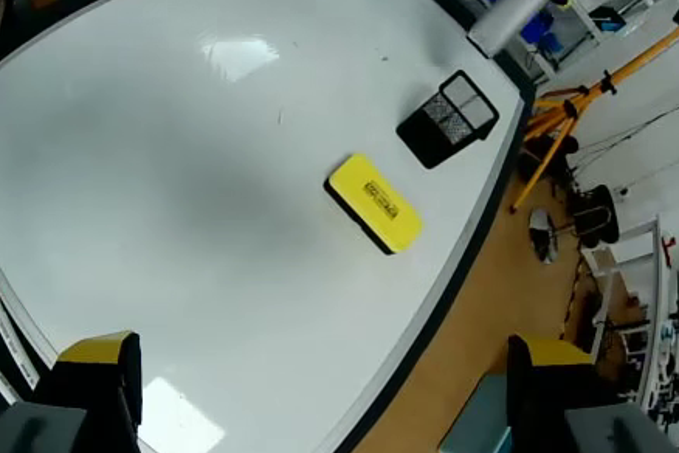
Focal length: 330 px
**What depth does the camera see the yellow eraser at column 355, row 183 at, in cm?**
33.0

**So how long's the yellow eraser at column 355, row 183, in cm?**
10.8

